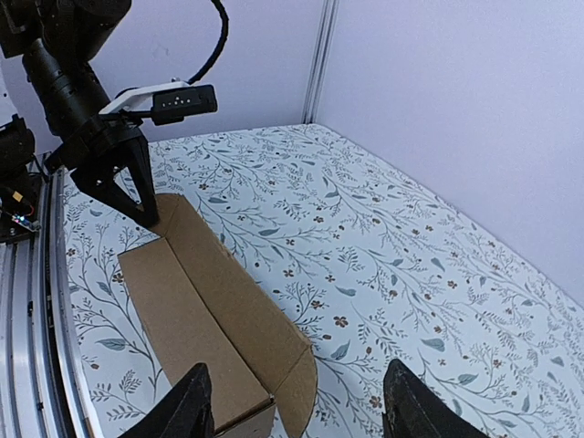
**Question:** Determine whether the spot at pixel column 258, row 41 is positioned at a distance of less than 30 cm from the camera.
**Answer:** No

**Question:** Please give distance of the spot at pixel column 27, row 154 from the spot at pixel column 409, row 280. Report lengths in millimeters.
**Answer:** 605 mm

